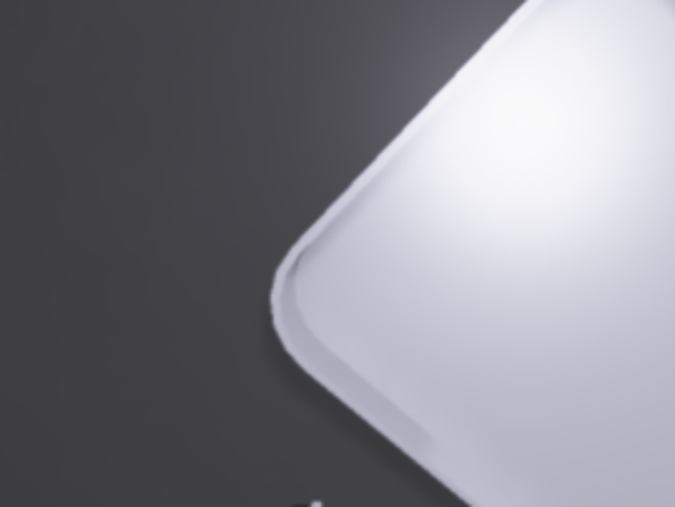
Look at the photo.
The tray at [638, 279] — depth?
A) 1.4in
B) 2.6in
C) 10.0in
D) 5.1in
C
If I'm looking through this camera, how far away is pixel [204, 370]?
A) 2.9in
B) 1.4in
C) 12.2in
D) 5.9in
C
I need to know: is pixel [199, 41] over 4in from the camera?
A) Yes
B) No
A
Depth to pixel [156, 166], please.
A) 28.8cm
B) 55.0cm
A
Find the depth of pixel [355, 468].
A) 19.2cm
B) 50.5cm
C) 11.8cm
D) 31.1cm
D
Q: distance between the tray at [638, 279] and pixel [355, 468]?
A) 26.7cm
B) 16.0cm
B
